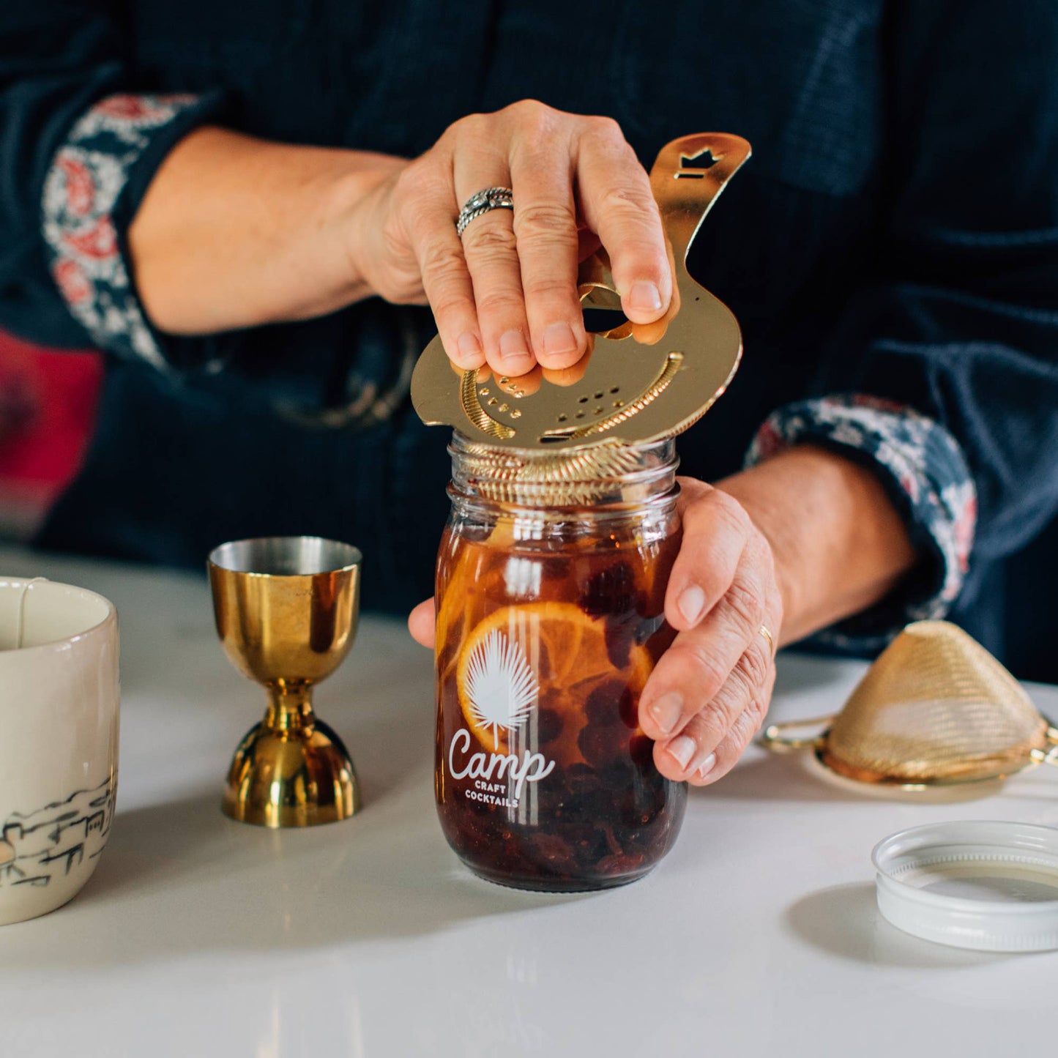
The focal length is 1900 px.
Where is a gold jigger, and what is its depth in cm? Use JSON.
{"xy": [287, 657], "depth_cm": 60.9}
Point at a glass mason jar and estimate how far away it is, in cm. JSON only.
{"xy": [556, 661], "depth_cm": 54.2}
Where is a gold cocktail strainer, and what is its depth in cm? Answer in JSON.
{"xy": [611, 370], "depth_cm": 55.7}
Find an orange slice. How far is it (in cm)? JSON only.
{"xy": [537, 668], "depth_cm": 54.2}
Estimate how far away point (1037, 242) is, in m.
0.815
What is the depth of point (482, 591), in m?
0.551
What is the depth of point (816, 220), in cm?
84.3
